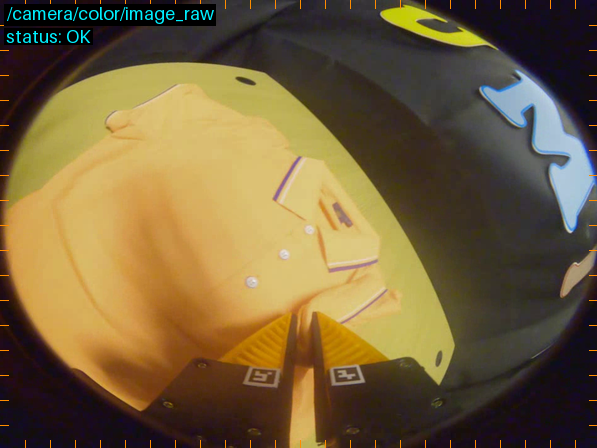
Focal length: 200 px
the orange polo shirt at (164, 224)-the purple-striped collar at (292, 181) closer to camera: orange polo shirt
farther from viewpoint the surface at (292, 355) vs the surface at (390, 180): surface at (390, 180)
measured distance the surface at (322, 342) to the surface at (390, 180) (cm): 39.4
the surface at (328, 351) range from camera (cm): 8.5
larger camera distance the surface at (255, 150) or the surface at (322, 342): surface at (255, 150)
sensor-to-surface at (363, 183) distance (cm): 37.3
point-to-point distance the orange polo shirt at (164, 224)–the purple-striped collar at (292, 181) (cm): 13.9
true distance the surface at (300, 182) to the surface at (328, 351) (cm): 18.4
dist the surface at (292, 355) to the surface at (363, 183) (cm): 36.2
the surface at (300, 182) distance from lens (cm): 21.6
